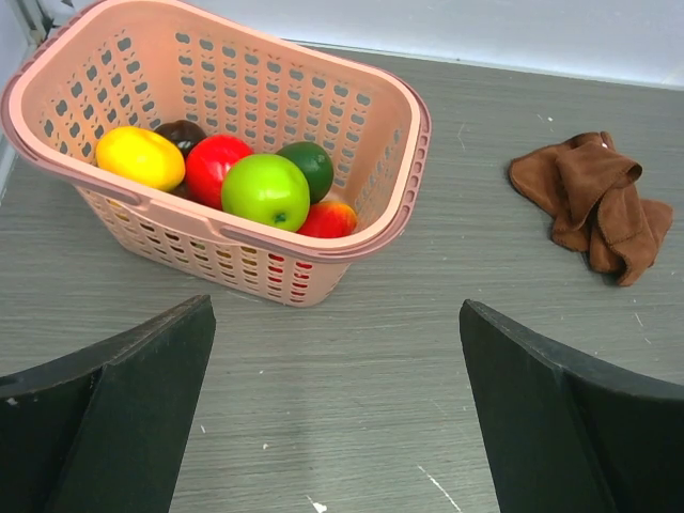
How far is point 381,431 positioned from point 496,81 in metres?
0.568

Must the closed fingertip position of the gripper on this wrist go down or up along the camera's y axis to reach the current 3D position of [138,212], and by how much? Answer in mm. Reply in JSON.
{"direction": "up", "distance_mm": 49}

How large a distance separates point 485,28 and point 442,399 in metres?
0.578

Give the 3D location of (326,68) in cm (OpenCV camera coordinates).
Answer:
(-1.4, -17.1, 37.6)

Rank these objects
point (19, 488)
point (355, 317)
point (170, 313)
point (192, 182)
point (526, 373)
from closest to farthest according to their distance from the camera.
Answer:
point (19, 488) → point (526, 373) → point (170, 313) → point (192, 182) → point (355, 317)

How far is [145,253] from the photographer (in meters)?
0.409

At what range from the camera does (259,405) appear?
383 mm

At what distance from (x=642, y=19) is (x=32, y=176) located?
0.900 metres

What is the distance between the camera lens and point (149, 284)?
41.6 cm

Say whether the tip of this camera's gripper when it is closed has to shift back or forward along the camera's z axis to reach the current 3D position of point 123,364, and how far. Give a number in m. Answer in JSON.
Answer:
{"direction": "back", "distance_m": 0.062}

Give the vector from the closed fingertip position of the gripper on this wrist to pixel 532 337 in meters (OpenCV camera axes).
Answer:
(0.051, 0.003, -0.043)

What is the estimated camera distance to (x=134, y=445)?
0.302ft

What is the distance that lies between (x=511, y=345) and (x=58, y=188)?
498 mm

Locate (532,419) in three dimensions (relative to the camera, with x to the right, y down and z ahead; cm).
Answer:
(4.3, 3.6, 9.4)

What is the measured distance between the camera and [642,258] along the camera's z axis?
19.59 inches

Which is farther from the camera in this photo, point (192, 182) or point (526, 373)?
point (192, 182)

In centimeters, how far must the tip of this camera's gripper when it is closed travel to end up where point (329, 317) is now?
28.9

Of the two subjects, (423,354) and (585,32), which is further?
(585,32)

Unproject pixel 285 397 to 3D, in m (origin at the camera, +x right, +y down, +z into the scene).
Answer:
(-0.053, 0.130, 0.391)

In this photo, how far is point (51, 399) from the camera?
0.066 meters

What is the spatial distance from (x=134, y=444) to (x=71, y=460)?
2.2 cm

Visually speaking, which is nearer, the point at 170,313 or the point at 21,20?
the point at 170,313

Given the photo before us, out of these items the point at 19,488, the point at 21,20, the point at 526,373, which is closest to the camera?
the point at 19,488

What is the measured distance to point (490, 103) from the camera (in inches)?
25.33

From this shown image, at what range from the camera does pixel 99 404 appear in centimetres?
7.9

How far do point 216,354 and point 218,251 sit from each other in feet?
0.371

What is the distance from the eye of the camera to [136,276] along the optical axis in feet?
1.370
